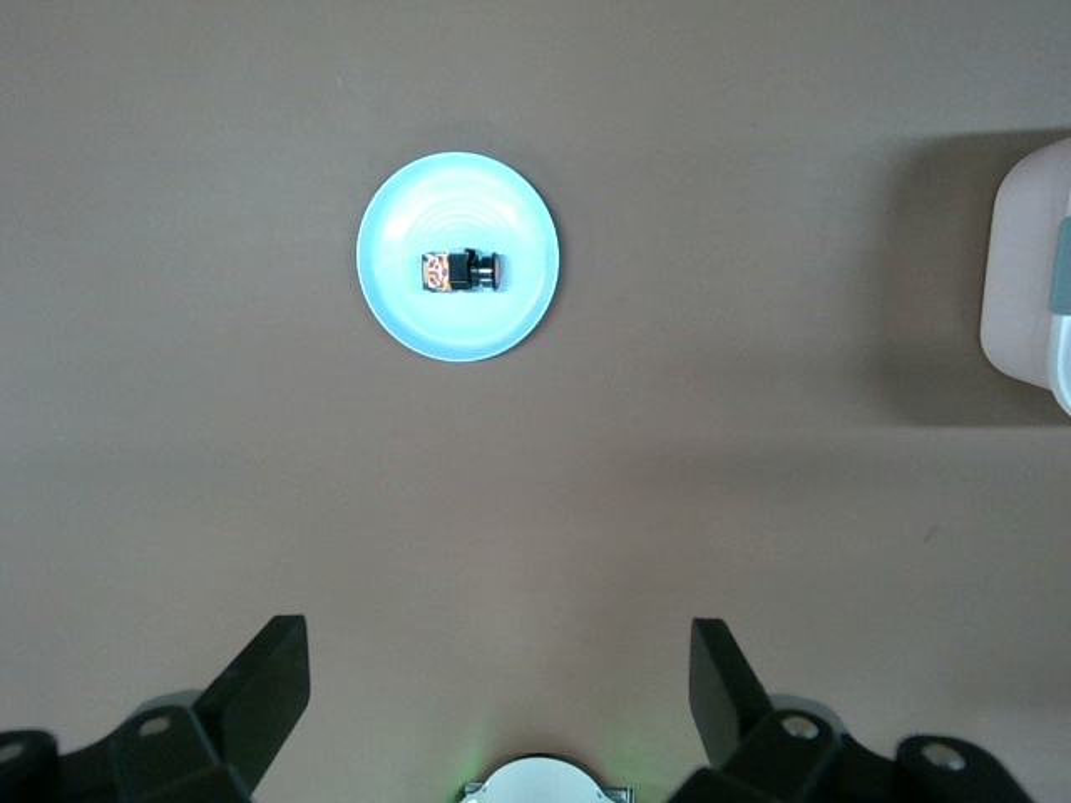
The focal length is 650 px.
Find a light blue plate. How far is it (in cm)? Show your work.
Location: (447, 201)
Endpoints: (457, 153), (457, 360)
Size in pixels = 360 - 153 = 207 px
Real size: about 18.4 cm
Depth = focal length * real size / size in pixels = 650 * 18.4 / 207 = 57.8 cm
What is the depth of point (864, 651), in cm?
65.5
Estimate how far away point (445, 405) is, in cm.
63.3
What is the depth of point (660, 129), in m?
0.564
